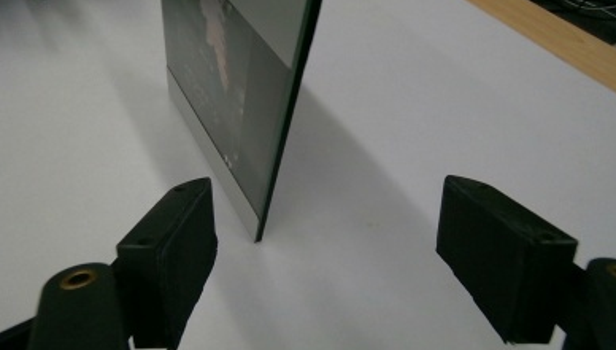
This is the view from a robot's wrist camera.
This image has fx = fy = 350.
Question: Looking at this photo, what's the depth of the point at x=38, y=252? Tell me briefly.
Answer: The camera is 8.4 inches from the point at x=38, y=252.

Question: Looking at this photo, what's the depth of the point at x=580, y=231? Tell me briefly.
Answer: The camera is 9.3 inches from the point at x=580, y=231.

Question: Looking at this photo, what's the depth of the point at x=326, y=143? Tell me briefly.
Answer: The camera is 10.4 inches from the point at x=326, y=143.

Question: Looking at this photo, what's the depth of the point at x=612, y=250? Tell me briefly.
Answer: The camera is 9.1 inches from the point at x=612, y=250.

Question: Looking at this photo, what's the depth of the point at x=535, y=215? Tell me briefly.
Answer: The camera is 3.0 inches from the point at x=535, y=215.

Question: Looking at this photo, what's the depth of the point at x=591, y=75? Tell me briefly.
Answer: The camera is 13.9 inches from the point at x=591, y=75.

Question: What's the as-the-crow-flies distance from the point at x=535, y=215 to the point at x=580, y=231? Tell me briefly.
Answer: Around 8.3 inches, point to point.

